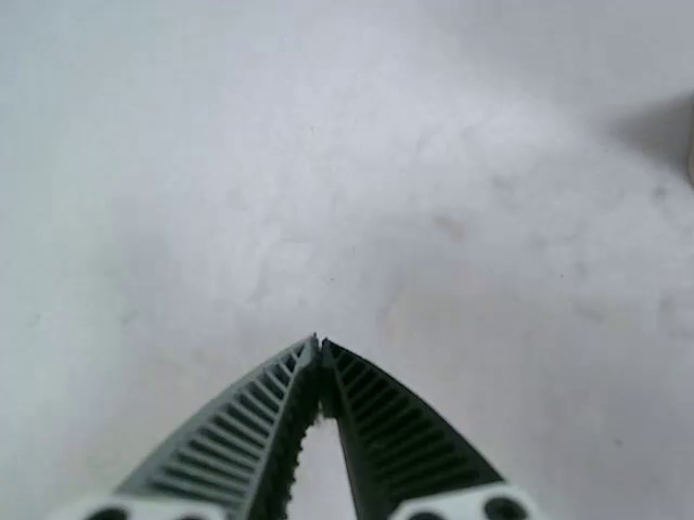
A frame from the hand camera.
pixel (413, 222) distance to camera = 18.8 cm
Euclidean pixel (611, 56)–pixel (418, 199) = 11.1 cm
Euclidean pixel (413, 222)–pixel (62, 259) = 14.4 cm
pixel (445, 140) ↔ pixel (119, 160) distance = 14.5 cm
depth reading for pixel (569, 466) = 14.3 cm
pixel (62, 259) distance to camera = 20.2 cm
